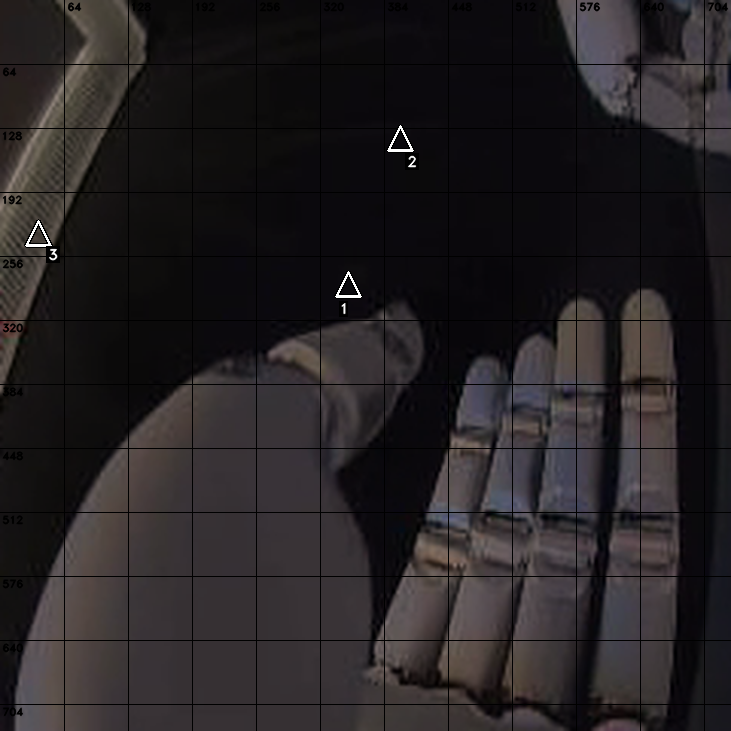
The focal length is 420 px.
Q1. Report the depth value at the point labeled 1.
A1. 59.6 cm.

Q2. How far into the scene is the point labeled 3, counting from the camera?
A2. 106.7 cm.

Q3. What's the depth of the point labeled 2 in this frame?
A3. 64.3 cm.

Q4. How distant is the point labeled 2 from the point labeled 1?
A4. 22.2 cm.

